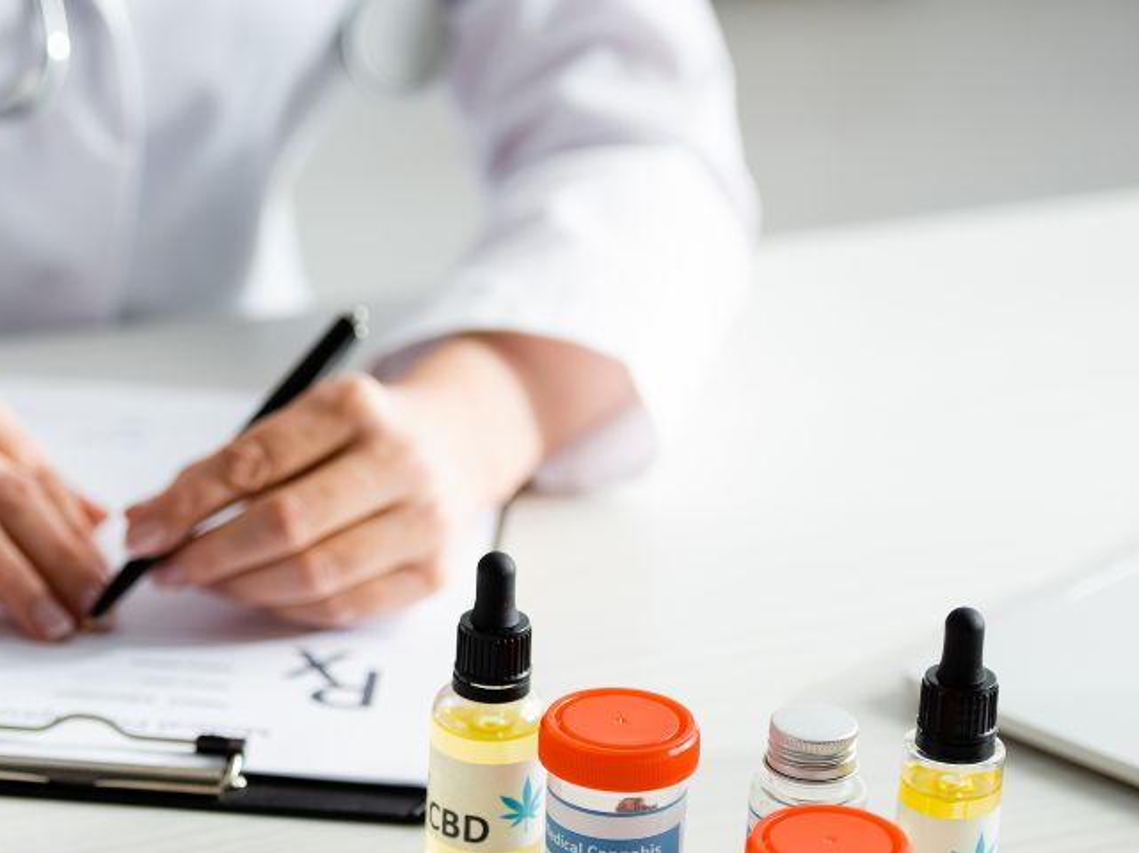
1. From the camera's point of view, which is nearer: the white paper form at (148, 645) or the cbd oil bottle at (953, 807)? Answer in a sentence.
Depth-wise, of the white paper form at (148, 645) and the cbd oil bottle at (953, 807), the nearer is the cbd oil bottle.
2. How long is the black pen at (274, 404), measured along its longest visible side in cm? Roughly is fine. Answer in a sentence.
At its longest, the black pen at (274, 404) measures roughly 13 cm.
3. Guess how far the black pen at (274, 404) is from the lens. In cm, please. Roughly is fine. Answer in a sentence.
The distance from the camera to the black pen at (274, 404) is 100 cm.
